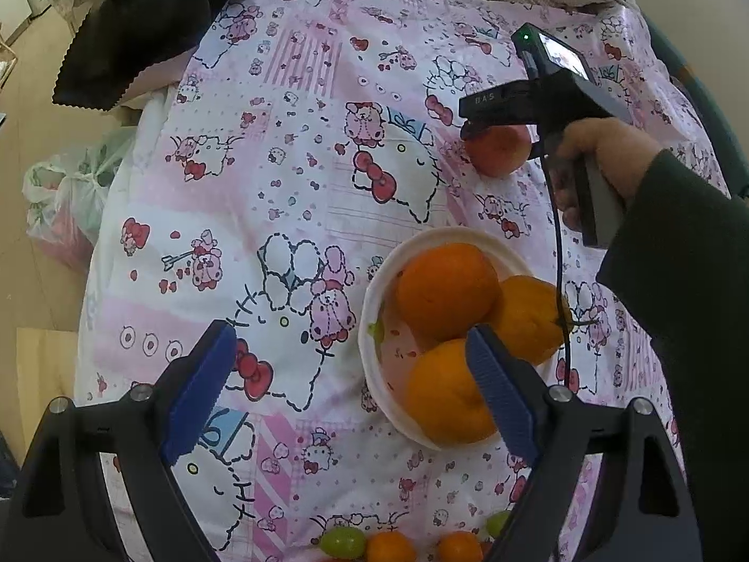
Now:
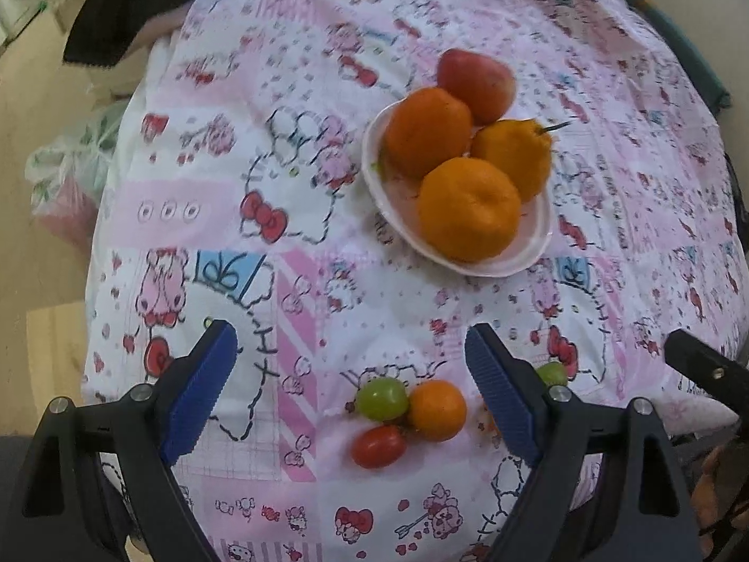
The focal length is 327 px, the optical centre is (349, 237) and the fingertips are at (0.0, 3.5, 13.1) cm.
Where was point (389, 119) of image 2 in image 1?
[398, 269]
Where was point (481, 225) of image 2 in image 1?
[462, 426]
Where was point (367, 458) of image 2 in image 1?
out of view
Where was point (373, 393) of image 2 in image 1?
[336, 539]
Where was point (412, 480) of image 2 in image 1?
out of view
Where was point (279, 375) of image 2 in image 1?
[254, 517]
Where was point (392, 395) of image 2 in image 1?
[352, 543]
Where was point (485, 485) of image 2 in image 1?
out of view
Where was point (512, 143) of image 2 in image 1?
[528, 325]
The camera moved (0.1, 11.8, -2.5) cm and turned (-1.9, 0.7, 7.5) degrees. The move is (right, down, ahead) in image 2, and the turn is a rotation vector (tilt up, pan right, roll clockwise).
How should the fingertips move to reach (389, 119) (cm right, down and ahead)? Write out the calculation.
In image 1: (398, 269)
Lens distortion: small
Without the rotation = (398, 269) rotated by (1.9, -0.7, -7.5) degrees = (397, 252)
Disparity in y = 252 - 119 = 133 px
Pixels from centre = 252 - 237 = 15 px
Depth = (focal length * move down - pixels from centre * move ahead) / disparity = (327 * 11.8 - 15 * (-2.5)) / 133 = (3858.6 - (-37.5)) / 133 = 3896.1 / 133 = 29.3 cm
Right of the camera ~ 3.8 cm
Down from the camera ~ -11.1 cm
Offset = (right, down, depth) - fingertips = (3.8, -11.1, 29.3) - (0.0, 3.5, 13.1) = (3.8, -14.6, 16.2) cm
Would the fingertips close on that exact spot? no
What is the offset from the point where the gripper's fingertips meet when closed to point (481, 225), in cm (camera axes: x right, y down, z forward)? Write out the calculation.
In image 1: (462, 426)
Lens distortion: too large to triangulate
Depth by eye ~ 21.3 cm
Right of the camera ~ 9.0 cm
Down from the camera ~ -0.9 cm
Offset = (right, down, depth) - fingertips = (9.0, -0.9, 21.3) - (0.0, 3.5, 13.1) = (9.0, -4.4, 8.2) cm
Would the fingertips close on that exact spot? no
